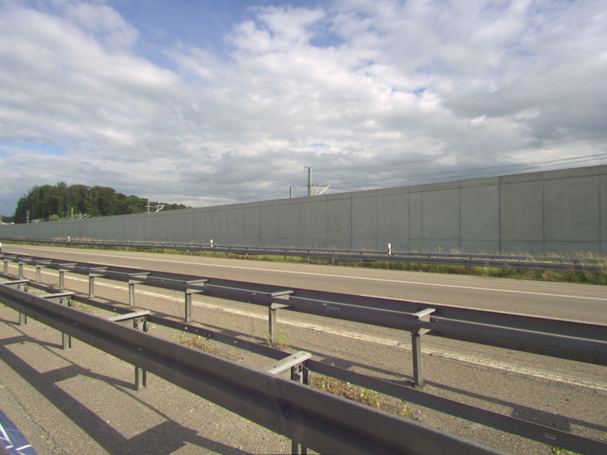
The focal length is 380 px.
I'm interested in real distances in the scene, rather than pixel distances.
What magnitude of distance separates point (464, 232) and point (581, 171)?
21.3 feet

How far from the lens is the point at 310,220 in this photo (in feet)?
102

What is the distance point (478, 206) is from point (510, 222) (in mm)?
1962

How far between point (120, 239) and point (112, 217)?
3477mm

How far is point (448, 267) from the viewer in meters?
19.1

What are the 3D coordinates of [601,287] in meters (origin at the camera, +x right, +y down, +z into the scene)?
(10.09, 1.97, 13.14)

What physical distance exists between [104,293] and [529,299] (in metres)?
10.7

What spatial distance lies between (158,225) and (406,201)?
3119cm

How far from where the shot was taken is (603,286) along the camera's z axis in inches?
537

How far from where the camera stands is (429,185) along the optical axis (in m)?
24.8

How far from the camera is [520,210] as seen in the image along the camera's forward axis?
21.5 m

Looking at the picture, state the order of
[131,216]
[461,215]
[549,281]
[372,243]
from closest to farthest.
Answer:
[549,281]
[461,215]
[372,243]
[131,216]

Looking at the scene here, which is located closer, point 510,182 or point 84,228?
point 510,182

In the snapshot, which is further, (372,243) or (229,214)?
(229,214)

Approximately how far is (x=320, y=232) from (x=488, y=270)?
1470 centimetres

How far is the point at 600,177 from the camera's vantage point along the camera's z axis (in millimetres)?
19352

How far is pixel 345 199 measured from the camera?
2895 centimetres

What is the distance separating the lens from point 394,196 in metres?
26.3

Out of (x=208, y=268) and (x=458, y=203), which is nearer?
(x=208, y=268)

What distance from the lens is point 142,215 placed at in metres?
47.2

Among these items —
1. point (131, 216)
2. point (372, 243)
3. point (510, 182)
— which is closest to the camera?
point (510, 182)

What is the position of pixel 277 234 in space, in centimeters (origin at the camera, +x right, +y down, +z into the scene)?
(-237, 59, 3349)

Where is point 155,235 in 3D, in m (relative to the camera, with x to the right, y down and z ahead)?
(-17.95, 0.90, 45.34)
